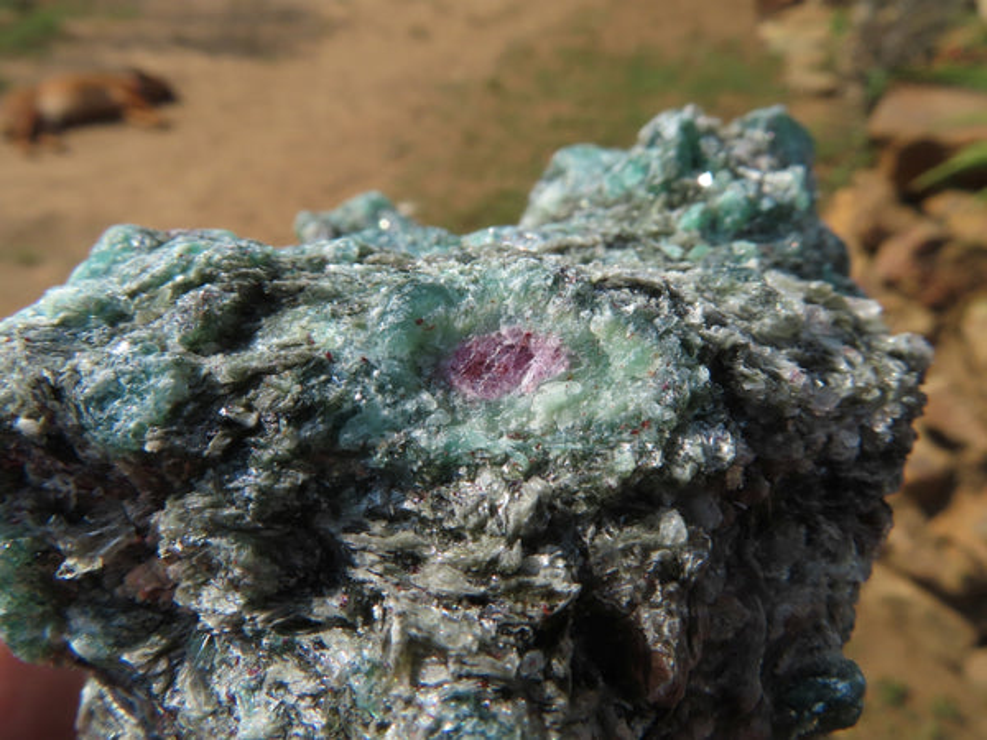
I want to know how far the pink mineral inclusion is from the camera.
120 mm
Measure the pink mineral inclusion for me, longest side.
12 mm
